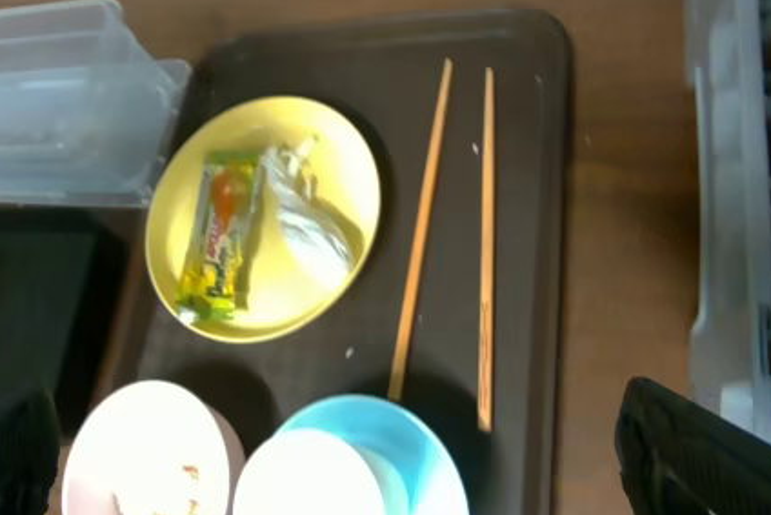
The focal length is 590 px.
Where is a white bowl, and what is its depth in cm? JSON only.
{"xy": [151, 435], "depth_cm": 39.0}
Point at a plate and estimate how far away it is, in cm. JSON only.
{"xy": [288, 299], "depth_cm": 40.7}
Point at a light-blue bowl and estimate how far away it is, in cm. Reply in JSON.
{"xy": [373, 423], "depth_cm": 31.5}
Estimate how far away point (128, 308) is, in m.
0.455
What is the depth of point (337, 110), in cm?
44.9
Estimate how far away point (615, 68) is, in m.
0.385
